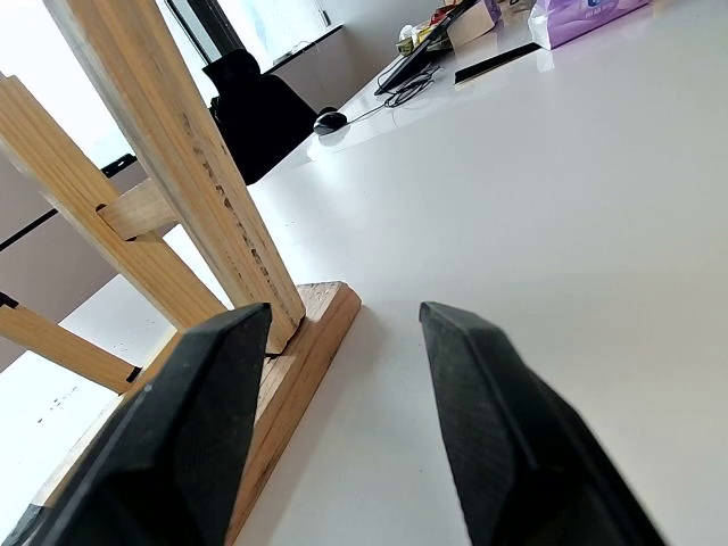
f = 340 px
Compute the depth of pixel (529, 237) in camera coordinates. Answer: 212 mm, roughly.
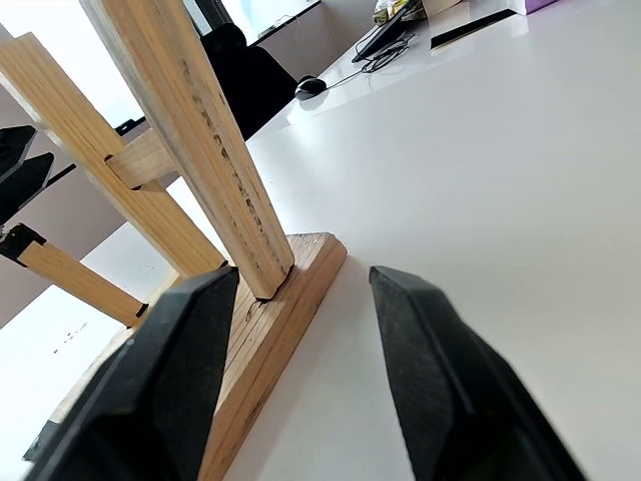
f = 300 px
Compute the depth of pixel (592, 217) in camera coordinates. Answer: 149 mm, roughly.
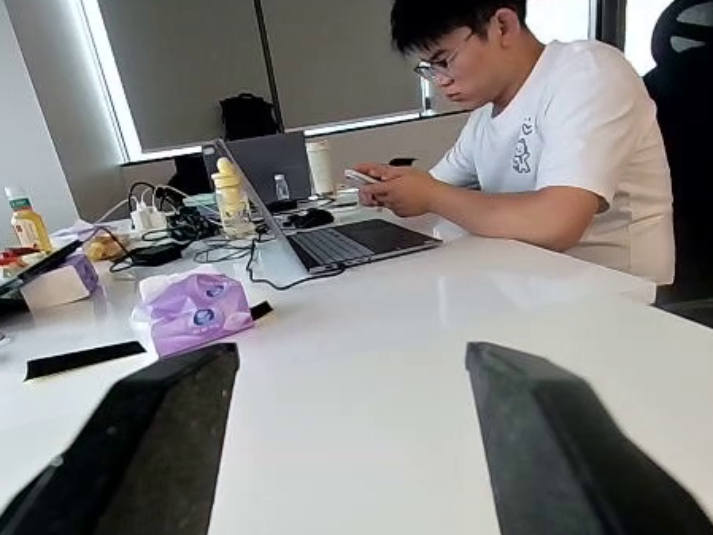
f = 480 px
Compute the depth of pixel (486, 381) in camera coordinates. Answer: 89 mm, roughly.
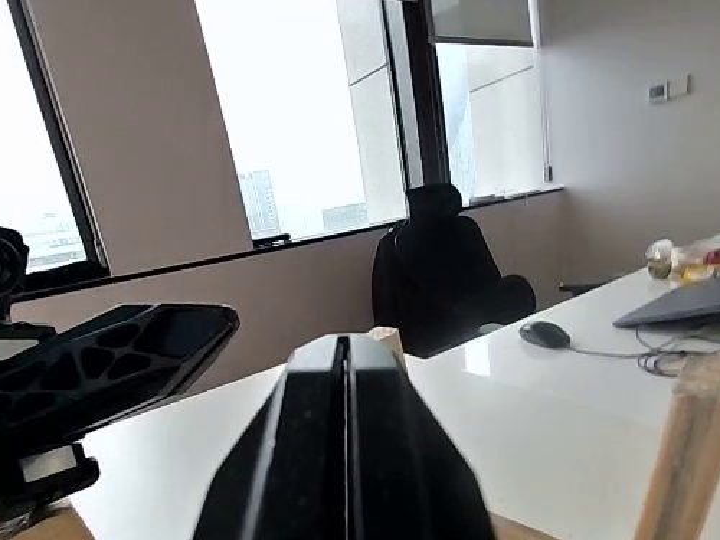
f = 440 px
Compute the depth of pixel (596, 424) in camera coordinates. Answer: 502 mm, roughly.
